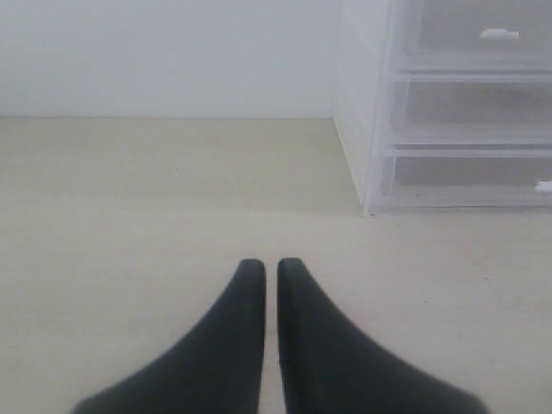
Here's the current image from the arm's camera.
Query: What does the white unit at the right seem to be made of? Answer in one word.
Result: Plastic
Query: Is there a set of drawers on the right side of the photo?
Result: Yes, there is a set of drawers on the right.
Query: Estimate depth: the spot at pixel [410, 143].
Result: I'd estimate 44.3 cm.
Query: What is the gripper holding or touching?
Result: The gripper isn't holding or touching anything.
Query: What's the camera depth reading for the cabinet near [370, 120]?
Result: About 44.3 cm from the camera.
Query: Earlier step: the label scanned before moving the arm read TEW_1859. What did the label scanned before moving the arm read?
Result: TEW_1859
